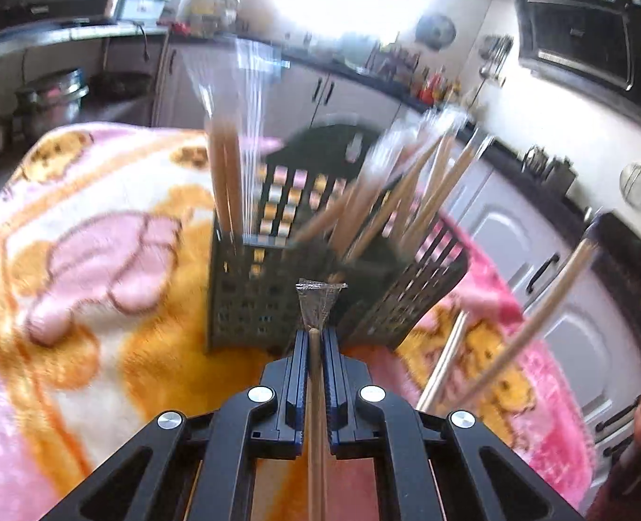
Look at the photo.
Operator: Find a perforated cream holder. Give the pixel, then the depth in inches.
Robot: This photo doesn't show any perforated cream holder.
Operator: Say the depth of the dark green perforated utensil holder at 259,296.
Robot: 6.7 inches
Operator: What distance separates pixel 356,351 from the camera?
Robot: 9.6 inches
